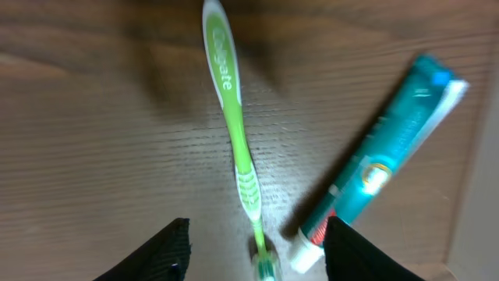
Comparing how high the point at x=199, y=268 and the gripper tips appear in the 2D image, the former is lower.
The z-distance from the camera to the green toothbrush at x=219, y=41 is 4 inches.
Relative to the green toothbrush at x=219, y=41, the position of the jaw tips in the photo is lower.
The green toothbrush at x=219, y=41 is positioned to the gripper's left.
